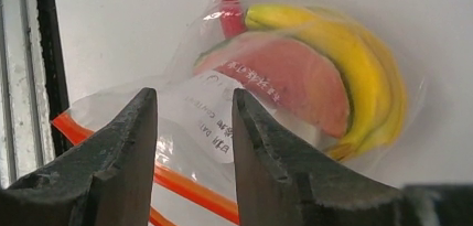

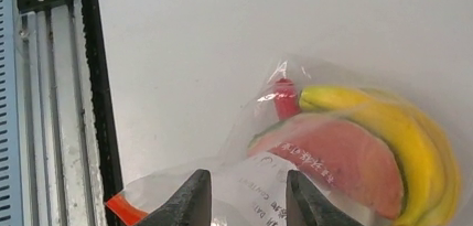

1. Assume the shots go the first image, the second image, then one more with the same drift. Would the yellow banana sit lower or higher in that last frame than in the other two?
lower
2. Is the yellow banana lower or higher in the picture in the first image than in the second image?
higher
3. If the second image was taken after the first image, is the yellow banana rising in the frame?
no
